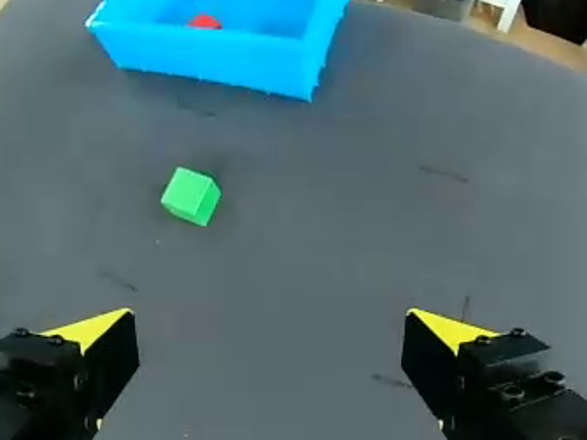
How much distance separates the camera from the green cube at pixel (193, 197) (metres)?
About 0.255 m.
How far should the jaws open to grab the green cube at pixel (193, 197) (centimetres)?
It measures about 3.9 cm.
